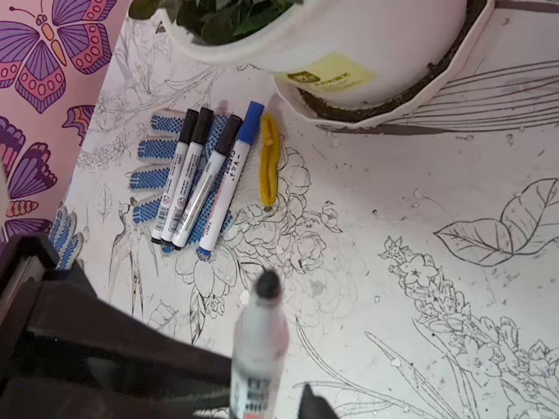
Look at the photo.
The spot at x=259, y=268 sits 14.2 in from the camera.
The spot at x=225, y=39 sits 8.5 in from the camera.
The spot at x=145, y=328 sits 5.4 in from the camera.
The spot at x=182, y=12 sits 8.9 in from the camera.
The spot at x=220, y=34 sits 8.5 in from the camera.
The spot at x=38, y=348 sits 5.0 in from the camera.
